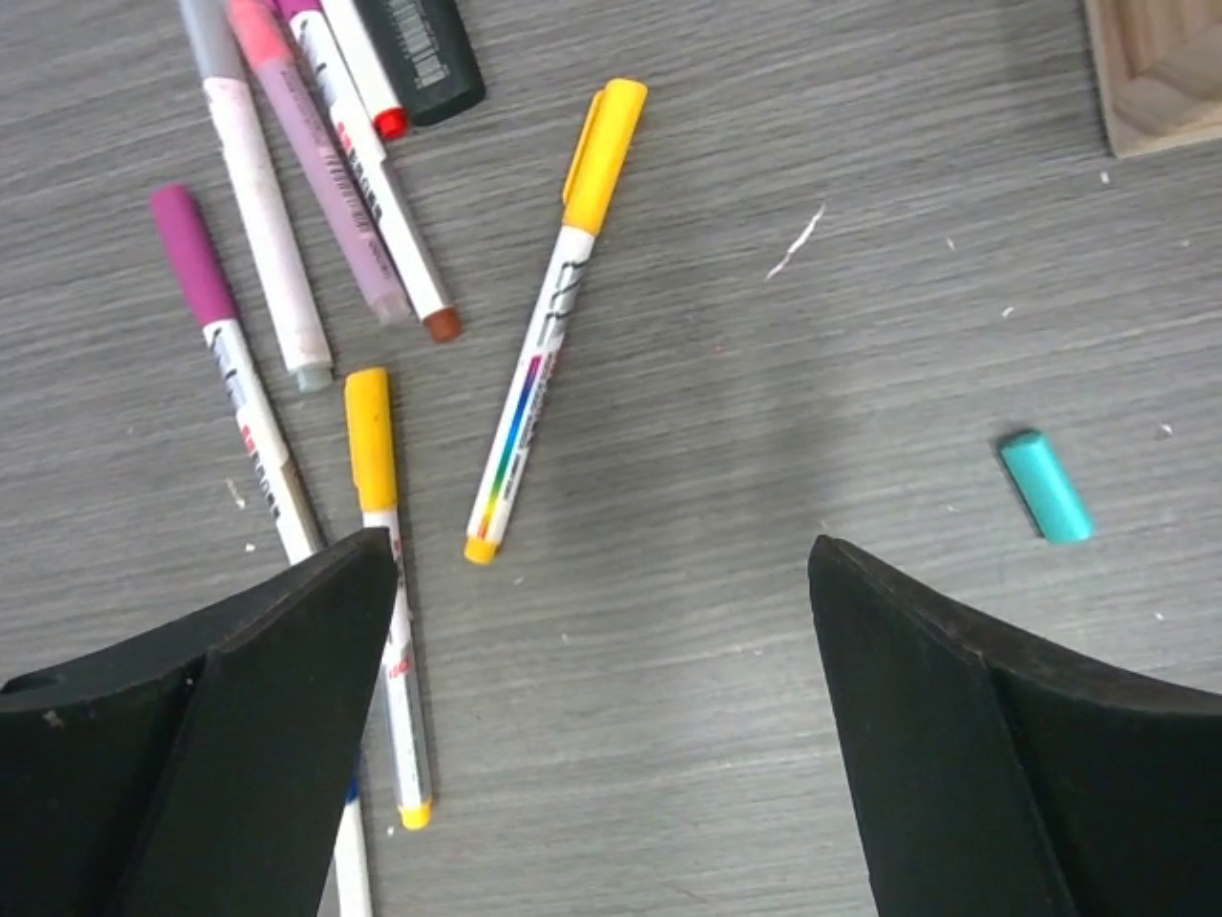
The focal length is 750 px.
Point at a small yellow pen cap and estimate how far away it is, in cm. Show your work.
Location: (613, 115)
Edges: (575, 226), (625, 80)
Apparent size = √((625 − 575)² + (226 − 80)²) = 154 px
Actual size ≈ 4.1 cm
Depth = focal length × actual size ÷ apparent size = 750 × 4.1 ÷ 154 = 20.0 cm
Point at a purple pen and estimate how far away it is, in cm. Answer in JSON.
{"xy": [256, 27], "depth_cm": 21.0}
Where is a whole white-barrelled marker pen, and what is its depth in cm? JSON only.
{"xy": [231, 106], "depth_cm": 21.3}
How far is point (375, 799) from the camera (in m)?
0.241
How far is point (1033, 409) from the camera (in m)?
0.208
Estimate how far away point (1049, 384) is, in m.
0.207
